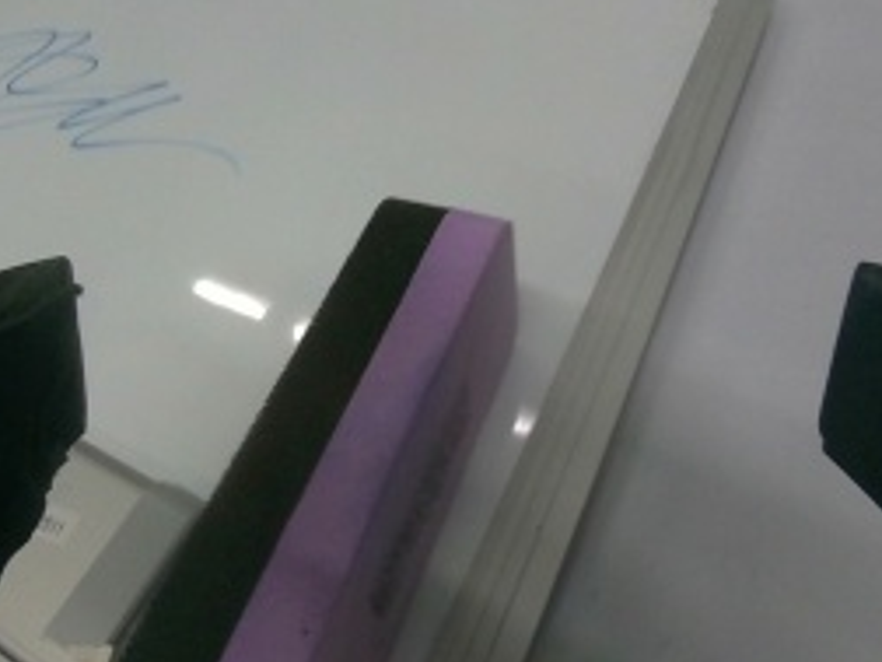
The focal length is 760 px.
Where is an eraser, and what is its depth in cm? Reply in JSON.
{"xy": [386, 422], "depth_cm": 13.6}
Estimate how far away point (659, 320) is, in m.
0.202
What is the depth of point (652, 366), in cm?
19.4
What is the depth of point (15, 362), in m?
0.073
